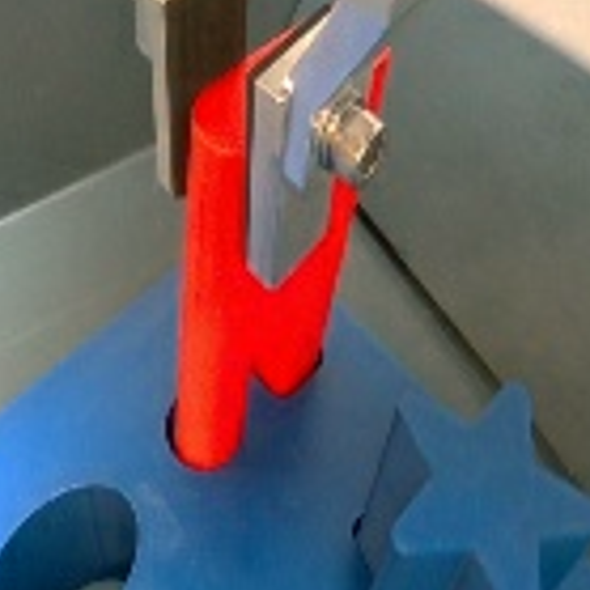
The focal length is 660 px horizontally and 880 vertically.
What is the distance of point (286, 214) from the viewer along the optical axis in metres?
0.135

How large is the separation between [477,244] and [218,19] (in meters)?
0.183

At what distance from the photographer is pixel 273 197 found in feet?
0.429

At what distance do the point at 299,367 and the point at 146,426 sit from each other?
49 millimetres

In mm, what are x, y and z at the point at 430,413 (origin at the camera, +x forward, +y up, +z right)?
(149, -20, 29)

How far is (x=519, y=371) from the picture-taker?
0.276m

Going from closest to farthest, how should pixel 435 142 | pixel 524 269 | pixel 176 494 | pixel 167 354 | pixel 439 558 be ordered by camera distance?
1. pixel 439 558
2. pixel 176 494
3. pixel 167 354
4. pixel 524 269
5. pixel 435 142

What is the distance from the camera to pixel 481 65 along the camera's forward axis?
29.9cm

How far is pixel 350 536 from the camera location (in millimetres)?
186

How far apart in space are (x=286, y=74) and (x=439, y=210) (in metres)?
0.197

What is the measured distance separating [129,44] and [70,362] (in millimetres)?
149

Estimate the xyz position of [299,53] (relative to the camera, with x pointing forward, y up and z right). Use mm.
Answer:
(119, 32, 1)

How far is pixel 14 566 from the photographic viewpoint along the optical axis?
0.177 metres

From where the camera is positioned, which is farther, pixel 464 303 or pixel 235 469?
pixel 464 303

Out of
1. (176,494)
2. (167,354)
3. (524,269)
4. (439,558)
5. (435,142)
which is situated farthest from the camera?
(435,142)

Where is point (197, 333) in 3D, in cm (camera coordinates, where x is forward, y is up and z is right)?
(16.7, -0.7, -2.5)

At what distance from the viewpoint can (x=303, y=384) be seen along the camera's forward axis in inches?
8.27

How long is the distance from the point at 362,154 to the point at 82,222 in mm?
218

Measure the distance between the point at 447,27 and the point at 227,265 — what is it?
0.641ft

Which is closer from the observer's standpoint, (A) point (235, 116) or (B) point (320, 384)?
(A) point (235, 116)

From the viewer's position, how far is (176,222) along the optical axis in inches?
12.15

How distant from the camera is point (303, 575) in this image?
179 millimetres

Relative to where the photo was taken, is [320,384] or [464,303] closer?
[320,384]
